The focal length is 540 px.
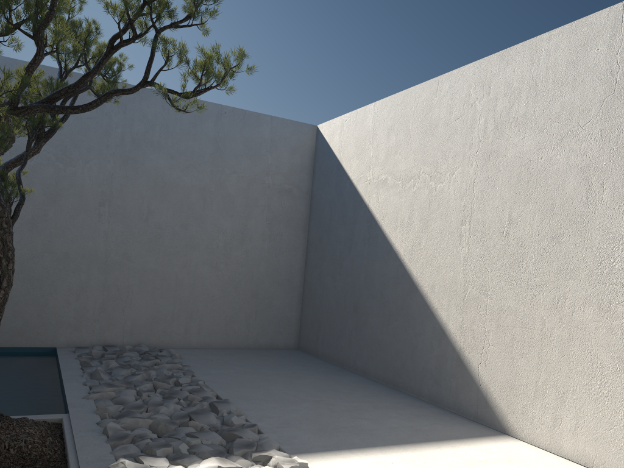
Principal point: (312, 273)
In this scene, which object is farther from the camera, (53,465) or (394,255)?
(394,255)

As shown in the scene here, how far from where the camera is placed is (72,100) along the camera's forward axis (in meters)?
3.20

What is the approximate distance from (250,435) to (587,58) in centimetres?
310

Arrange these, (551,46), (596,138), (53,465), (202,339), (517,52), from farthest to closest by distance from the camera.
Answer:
(202,339)
(517,52)
(551,46)
(596,138)
(53,465)

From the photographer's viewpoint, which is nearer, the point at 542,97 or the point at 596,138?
the point at 596,138

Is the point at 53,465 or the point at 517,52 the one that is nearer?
the point at 53,465

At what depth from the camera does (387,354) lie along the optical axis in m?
5.00

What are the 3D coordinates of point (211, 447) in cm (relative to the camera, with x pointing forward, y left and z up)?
(295, 55, -95)

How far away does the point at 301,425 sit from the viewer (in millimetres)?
3507

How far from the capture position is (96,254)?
5.54 m

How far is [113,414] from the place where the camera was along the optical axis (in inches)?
133

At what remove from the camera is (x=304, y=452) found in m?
3.01

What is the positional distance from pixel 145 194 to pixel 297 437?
11.5 feet

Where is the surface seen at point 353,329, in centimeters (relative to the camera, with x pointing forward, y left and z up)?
(556, -42, -59)

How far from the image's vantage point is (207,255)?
6.07 meters

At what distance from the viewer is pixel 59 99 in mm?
2132

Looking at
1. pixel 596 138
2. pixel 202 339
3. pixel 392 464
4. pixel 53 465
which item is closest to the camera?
pixel 53 465

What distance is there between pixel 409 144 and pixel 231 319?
2.82m

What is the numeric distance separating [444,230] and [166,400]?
99.6 inches

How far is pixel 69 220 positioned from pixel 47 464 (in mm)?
3390

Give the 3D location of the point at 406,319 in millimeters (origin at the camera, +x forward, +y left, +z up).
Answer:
(4789, -837, -408)

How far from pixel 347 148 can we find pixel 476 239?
2.31 metres

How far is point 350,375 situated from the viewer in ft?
17.4
